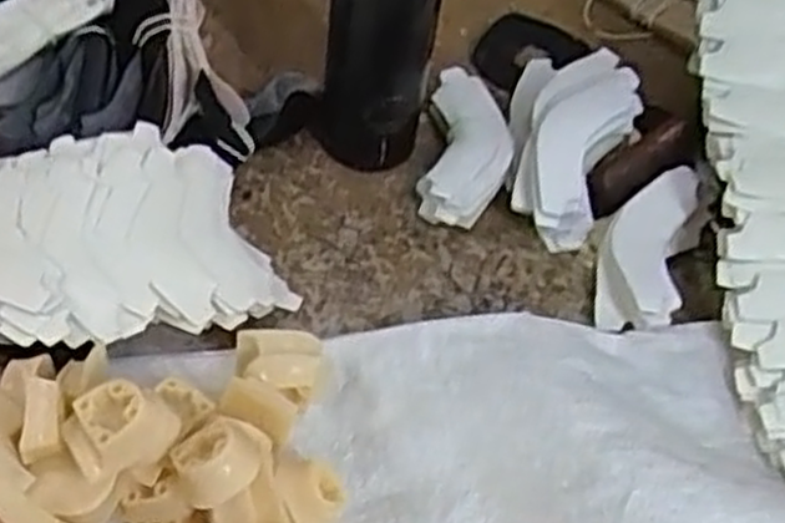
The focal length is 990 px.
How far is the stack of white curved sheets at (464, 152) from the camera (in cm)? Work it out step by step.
Endpoints: (478, 76), (453, 228)
Actual size ~ 10.0 cm
Apparent size = sqrt((478 - 453)**2 + (228 - 76)**2) = 154 px
Distance from the camera = focal length * actual size / apparent size = 990 * 10.0 / 154 = 64.3 cm
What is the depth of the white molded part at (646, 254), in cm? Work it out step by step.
Endpoints: (669, 170), (623, 330)
Actual size ~ 10.3 cm
Apparent size = sqrt((669 - 623)**2 + (330 - 170)**2) = 166 px
Distance from the camera = focal length * actual size / apparent size = 990 * 10.3 / 166 = 61.4 cm
